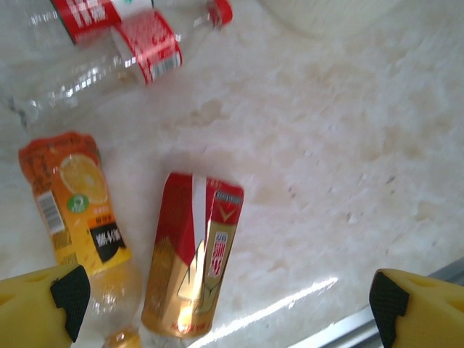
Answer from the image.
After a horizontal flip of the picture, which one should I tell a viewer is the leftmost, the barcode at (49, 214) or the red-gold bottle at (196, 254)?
The red-gold bottle
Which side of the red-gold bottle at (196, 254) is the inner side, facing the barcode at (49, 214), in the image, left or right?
Left
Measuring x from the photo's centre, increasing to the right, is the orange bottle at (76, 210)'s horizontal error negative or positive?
Negative
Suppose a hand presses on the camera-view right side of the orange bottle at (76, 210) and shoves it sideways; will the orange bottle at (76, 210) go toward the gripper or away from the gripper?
Away from the gripper
